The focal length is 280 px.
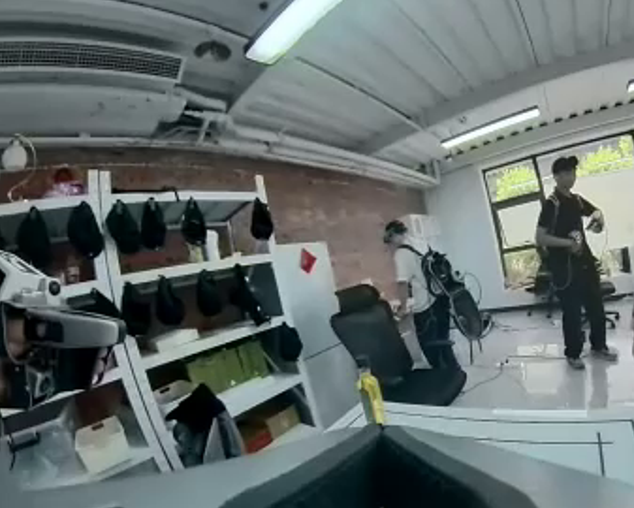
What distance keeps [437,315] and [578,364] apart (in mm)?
1424

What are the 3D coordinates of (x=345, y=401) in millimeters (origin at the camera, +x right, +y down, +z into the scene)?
(206, 1261, 2258)

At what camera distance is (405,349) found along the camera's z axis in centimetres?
199.7

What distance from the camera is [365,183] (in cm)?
411.5

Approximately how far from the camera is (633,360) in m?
1.44

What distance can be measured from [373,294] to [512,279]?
379.7 cm

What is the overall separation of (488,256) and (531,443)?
4.84 meters

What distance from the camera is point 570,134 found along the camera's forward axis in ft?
11.13

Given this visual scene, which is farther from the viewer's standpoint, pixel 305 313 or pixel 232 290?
pixel 305 313

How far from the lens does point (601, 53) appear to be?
164.7 cm

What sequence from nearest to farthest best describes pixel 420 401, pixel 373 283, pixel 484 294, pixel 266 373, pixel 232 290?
pixel 420 401 < pixel 232 290 < pixel 266 373 < pixel 373 283 < pixel 484 294

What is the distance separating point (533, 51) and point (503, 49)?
0.34m

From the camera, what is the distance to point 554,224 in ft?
6.34

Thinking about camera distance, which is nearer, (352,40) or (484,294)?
(352,40)

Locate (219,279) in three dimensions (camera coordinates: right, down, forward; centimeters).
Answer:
(-66.0, 16.2, 193.3)

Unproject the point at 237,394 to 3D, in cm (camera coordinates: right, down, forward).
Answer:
(-54.3, 89.5, 175.8)

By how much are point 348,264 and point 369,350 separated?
176.5 cm

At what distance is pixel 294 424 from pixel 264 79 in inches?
104.46

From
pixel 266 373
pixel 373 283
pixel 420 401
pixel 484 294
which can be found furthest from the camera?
pixel 484 294

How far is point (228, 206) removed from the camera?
2078 mm

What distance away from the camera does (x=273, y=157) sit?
2.90 m

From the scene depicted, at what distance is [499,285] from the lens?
435.1 centimetres

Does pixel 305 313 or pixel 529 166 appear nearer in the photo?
pixel 305 313
